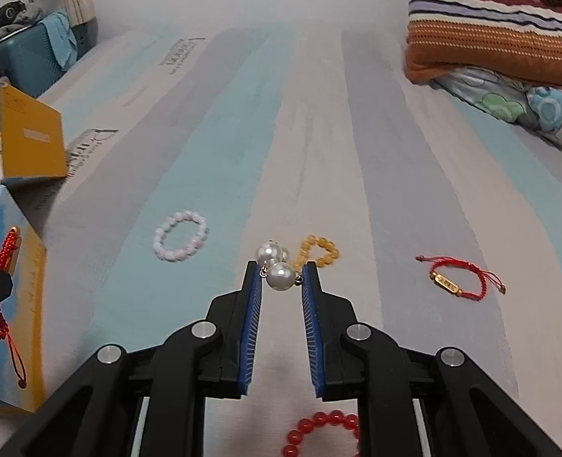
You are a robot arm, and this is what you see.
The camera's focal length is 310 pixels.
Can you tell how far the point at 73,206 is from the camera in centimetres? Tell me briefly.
Estimated at 38.4cm.
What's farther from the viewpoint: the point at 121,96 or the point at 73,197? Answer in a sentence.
The point at 121,96 is deeper.
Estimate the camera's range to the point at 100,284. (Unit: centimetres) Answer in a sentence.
That's 30.1cm.
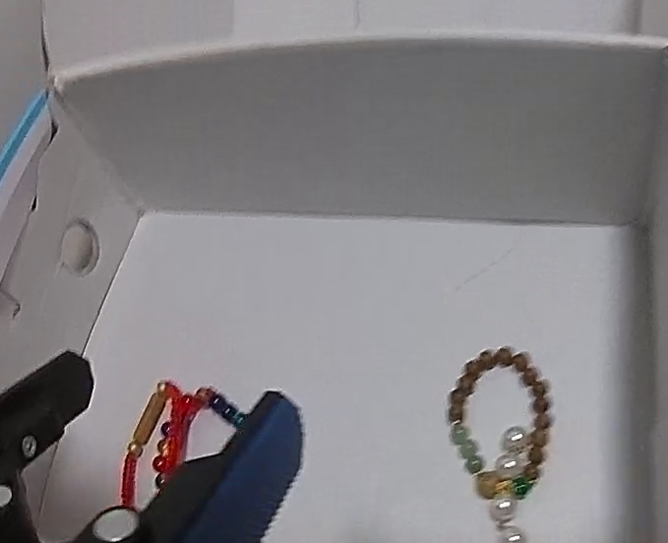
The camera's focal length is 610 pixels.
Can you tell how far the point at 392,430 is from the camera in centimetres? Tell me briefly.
Estimated at 27.1cm.
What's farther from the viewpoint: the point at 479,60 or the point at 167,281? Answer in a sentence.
The point at 167,281 is deeper.
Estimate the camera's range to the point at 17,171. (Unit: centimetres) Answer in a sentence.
That's 30.0cm.
